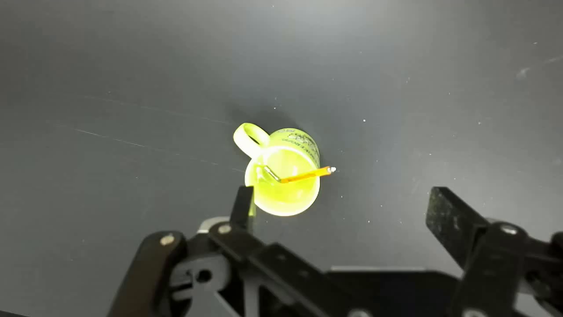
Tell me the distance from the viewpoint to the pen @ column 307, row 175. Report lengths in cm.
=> about 36.3 cm
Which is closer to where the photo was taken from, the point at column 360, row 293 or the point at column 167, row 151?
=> the point at column 360, row 293
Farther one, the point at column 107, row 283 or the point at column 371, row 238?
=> the point at column 107, row 283
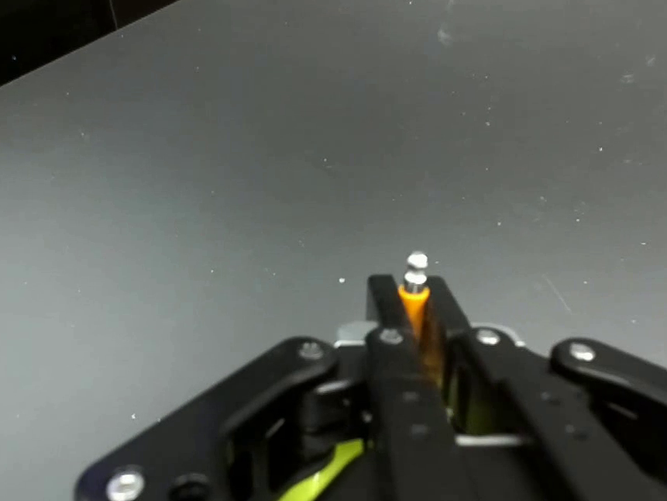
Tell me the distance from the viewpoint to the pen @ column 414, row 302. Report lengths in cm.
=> about 16.0 cm
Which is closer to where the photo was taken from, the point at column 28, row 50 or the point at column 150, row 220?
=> the point at column 150, row 220
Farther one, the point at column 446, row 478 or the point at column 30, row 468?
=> the point at column 30, row 468
